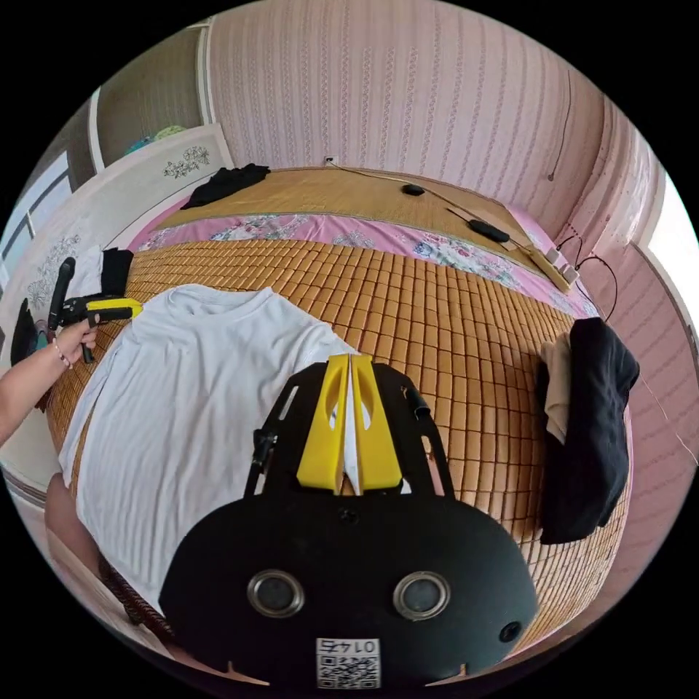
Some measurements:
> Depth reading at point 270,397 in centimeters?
26.5cm
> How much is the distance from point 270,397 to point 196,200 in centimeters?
136.0cm
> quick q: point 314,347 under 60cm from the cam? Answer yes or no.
yes
